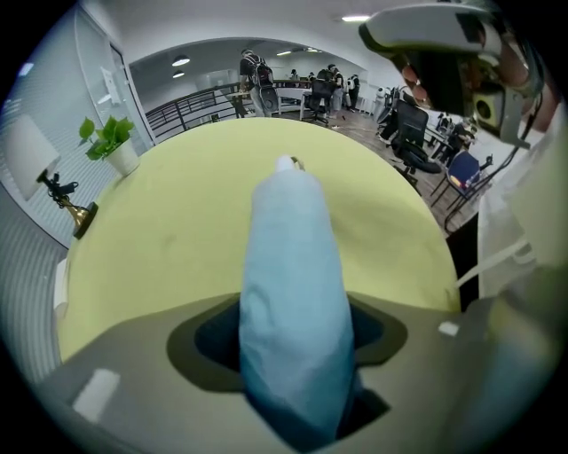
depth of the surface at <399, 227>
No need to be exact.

By my estimate, the surface at <399, 227> is 15 cm from the camera.

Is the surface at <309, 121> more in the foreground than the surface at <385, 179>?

No

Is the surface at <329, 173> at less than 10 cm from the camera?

No

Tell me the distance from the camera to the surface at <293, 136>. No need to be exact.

The estimated depth of the surface at <293, 136> from the camera is 30 cm.

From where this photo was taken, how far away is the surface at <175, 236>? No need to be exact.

From the viewpoint of this photo, the surface at <175, 236> is 14 cm away.

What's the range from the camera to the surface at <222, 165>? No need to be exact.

The surface at <222, 165> appears at a camera distance of 23 cm.

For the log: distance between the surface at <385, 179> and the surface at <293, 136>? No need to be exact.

Between the surface at <385, 179> and the surface at <293, 136>, the distance is 24 cm.

